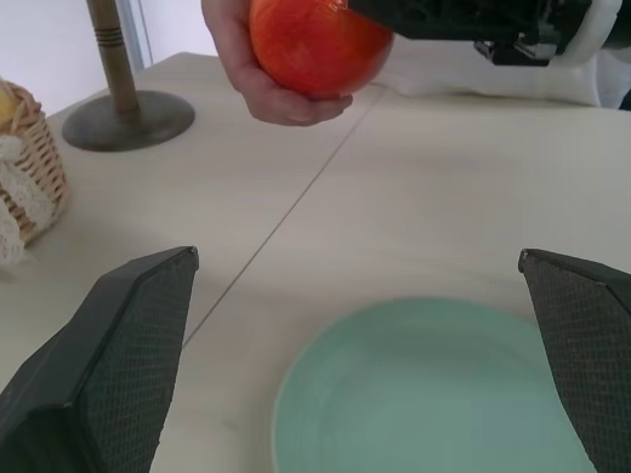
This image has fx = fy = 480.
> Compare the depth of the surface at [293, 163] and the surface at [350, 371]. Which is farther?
the surface at [293, 163]
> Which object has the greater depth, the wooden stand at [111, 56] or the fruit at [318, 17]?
the wooden stand
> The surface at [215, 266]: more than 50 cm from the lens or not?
no
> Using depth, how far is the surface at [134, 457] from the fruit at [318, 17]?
~20 cm
